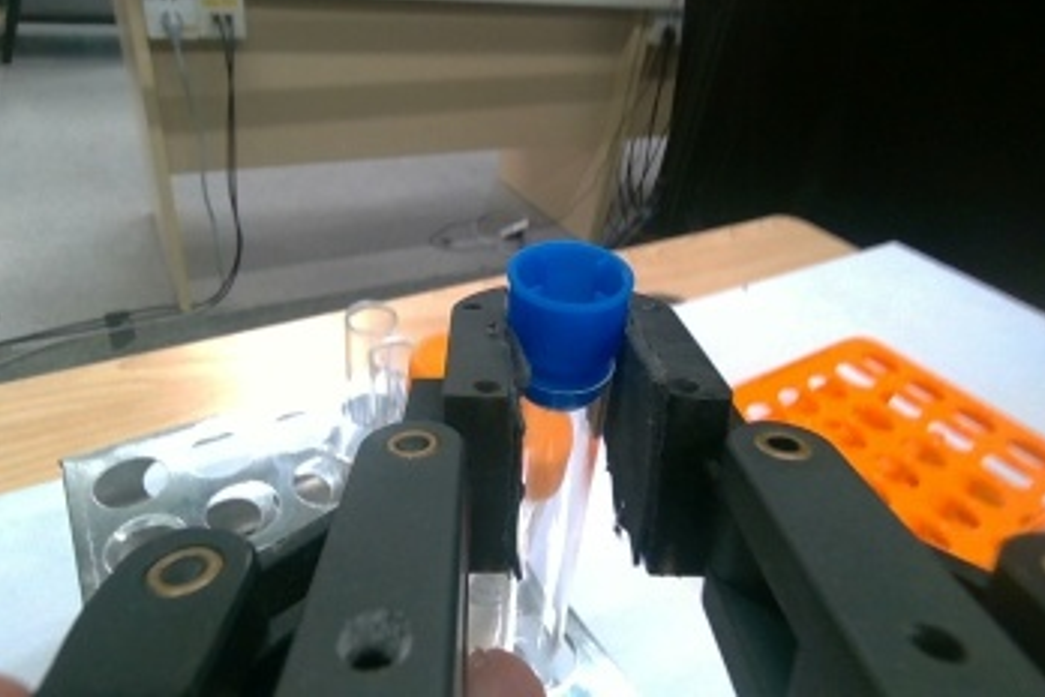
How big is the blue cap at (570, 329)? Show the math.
Actual size ≈ 2.8 cm
Edge pixels: (570, 241), (570, 407)
Size in the image = 407 - 241 = 166 px
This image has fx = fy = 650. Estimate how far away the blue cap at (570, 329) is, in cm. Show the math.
Depth = focal length · actual size / size in the image = 650 · 2.8 / 166 = 11.0 cm
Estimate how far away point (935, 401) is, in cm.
29.3
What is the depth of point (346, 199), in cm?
209.7
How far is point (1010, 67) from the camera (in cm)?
96.1
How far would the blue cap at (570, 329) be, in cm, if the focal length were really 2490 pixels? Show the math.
Depth = focal length · actual size / size in the image = 2490 · 2.8 / 166 = 42.0 cm
